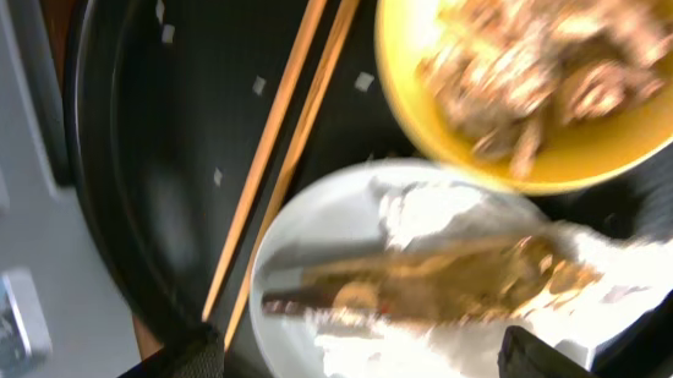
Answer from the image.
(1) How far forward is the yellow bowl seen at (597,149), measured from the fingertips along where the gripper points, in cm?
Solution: 7.2 cm.
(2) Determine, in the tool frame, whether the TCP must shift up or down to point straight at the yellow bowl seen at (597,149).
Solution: Up.
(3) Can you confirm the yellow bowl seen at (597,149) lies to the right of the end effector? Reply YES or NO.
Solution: YES.
